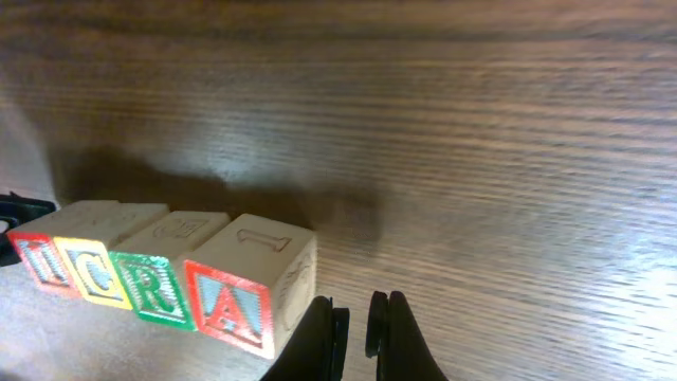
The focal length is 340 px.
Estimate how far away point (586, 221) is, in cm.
8.5
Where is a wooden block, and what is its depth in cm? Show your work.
Location: (83, 247)
Opposite edges: (83, 296), (119, 204)
Apparent size = √((119 − 83)² + (296 − 204)²) = 99 px
Actual size ≈ 3.8 cm
Distance from the camera = focal length × actual size ÷ apparent size = 340 × 3.8 ÷ 99 = 13.1 cm
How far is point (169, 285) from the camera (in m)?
0.11
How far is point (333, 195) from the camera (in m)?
0.11
